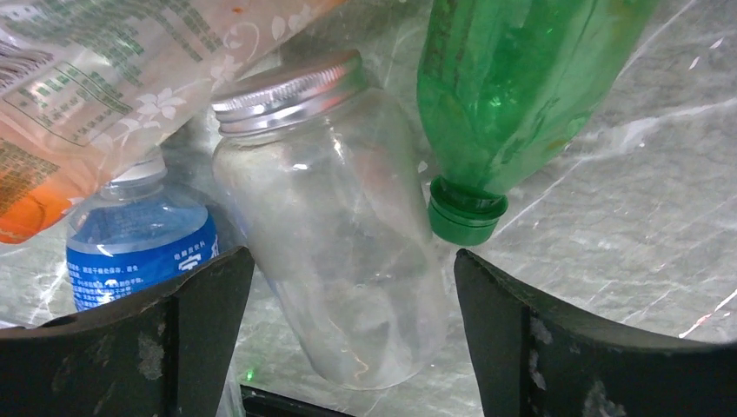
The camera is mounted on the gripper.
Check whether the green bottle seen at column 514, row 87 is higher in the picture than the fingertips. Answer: Yes.
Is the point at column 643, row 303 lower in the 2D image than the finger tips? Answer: Yes.
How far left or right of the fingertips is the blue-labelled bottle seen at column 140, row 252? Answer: The lateral shift required before the jaws line up with the blue-labelled bottle seen at column 140, row 252 is 0.087 m to the left.
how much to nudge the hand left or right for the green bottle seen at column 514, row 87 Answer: Laterally, the green bottle seen at column 514, row 87 lies away from the gripper tips by 0.048 m to the right.
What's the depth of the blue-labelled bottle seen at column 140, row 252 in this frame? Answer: The blue-labelled bottle seen at column 140, row 252 has a depth from the camera of 0.153 m.
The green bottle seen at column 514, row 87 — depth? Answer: The camera is separated from the green bottle seen at column 514, row 87 by 0.107 m.
